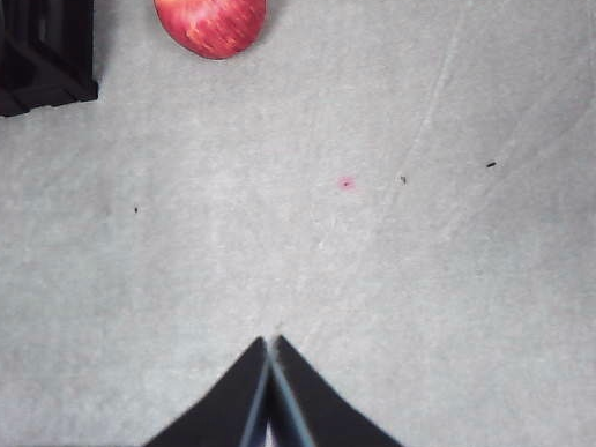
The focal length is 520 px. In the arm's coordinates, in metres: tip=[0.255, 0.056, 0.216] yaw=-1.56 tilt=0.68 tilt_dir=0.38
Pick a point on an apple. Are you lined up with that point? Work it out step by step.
Apple: pixel (211, 12)
Where the gripper would land if lowered straight down: (364, 372)
Gap right in the image ≈ -0.084 m
Gap up in the image ≈ 0.229 m
Image right, in the arm's axes = (cos(yaw), sin(yaw)) = (cos(-1.56), sin(-1.56)) = (0.011, -1.000)
Image up, in the arm's axes = (-sin(yaw), cos(yaw)) = (1.000, 0.011)
Move = gap right * image right + gap up * image up = -0.084 * (0.011, -1.000) + 0.229 * (1.000, 0.011) = (0.228, 0.087) m
Goal = tip + move = (0.255, 0.056) + (0.228, 0.087) = (0.483, 0.143) m
Distance to move = sqrt(0.228^2 + 0.087^2) = 0.244 m
Lined up (within 0.02 m)? 0.244 >= 0.02, so no
